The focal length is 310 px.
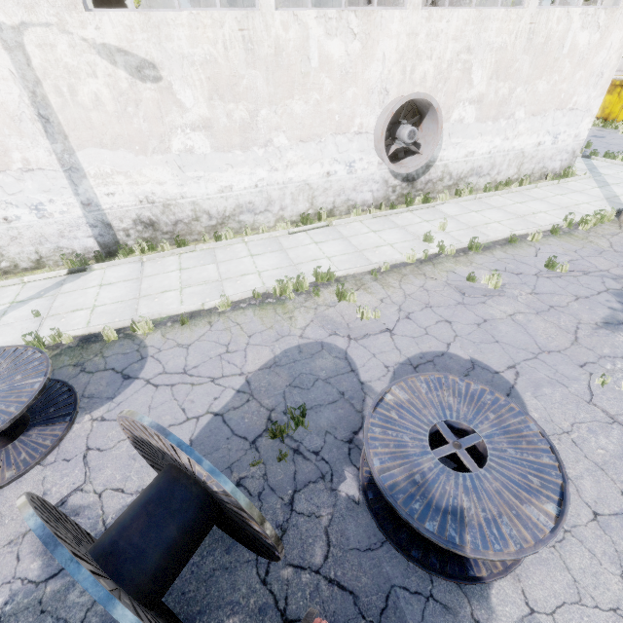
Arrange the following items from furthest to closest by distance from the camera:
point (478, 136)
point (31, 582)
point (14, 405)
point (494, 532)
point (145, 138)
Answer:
point (478, 136) → point (145, 138) → point (14, 405) → point (31, 582) → point (494, 532)

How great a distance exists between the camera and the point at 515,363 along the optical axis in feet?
18.2

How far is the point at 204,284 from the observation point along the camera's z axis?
26.2ft

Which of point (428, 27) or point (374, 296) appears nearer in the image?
point (374, 296)

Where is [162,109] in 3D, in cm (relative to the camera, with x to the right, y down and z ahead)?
(-377, -510, 787)

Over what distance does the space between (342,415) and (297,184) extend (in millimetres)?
7817

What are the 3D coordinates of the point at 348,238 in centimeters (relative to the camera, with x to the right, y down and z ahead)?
(117, -227, 974)

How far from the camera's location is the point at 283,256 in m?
9.02

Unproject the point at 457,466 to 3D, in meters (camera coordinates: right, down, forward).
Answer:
(1.93, 2.06, 4.12)

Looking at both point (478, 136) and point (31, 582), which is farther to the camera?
point (478, 136)

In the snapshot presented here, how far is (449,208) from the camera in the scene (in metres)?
11.3

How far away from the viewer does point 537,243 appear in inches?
354

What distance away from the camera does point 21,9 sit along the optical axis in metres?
6.24

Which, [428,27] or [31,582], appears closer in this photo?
[31,582]

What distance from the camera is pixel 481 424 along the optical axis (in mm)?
3695

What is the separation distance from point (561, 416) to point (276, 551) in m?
4.57

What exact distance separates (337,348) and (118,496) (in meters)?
3.97

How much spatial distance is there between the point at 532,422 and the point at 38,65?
1123 cm

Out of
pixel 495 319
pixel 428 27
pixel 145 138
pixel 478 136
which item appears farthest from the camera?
pixel 478 136

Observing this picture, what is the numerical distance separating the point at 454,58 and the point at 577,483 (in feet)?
37.3

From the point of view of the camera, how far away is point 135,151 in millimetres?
8172

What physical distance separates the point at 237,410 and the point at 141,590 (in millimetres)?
2715

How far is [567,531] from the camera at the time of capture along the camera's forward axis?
3561mm
